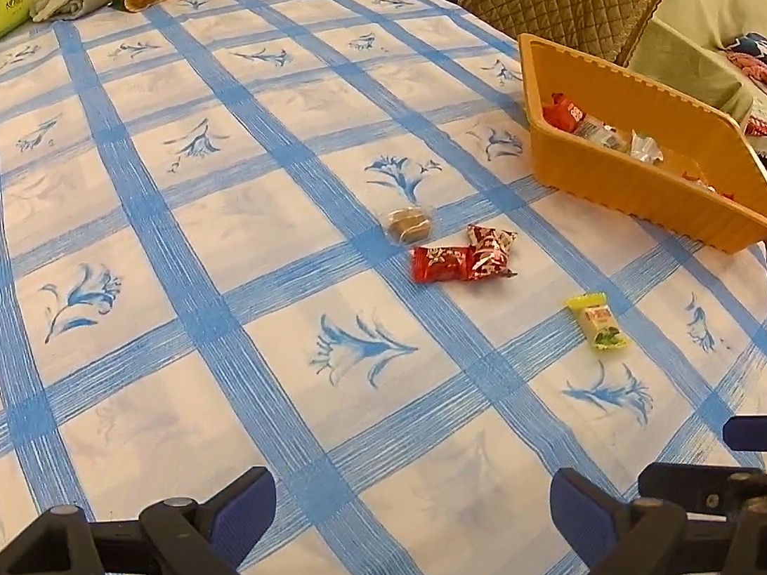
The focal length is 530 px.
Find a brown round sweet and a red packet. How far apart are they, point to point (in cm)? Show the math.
Brown round sweet: at (407, 224), depth ~ 34.0 cm
Red packet: at (442, 264), depth ~ 31.8 cm
Gap in the image plane ~ 3.7 cm
Depth gap = 34.0 - 31.8 = 2.2 cm
Straight-line distance = sqrt(gap in the image plane**2 + depth gap**2) = sqrt(3.7**2 + 2.2**2) = 4.3 cm
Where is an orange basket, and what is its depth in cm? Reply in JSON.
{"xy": [651, 187], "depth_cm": 37.8}
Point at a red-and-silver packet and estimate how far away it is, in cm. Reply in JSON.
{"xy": [489, 248], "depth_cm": 33.3}
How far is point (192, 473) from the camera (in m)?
0.231
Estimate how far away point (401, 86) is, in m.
0.467
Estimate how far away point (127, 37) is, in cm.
45.9
